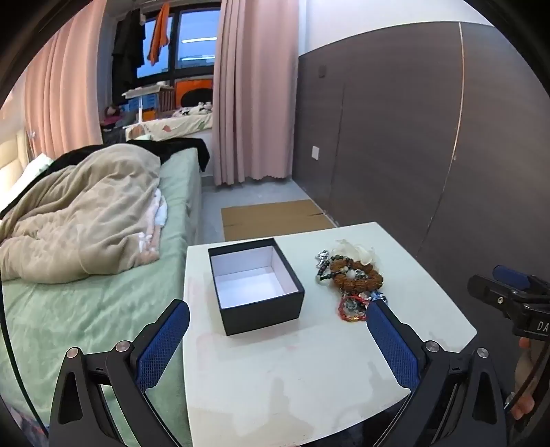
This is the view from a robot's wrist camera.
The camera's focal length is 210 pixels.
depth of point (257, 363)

22.1cm.

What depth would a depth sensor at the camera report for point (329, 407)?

17.3cm.

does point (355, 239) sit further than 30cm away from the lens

Yes.

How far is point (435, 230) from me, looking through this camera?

61.5cm.

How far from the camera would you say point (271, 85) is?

132.6cm.

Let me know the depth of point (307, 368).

21.8cm.

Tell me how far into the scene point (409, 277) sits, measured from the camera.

33.8cm.

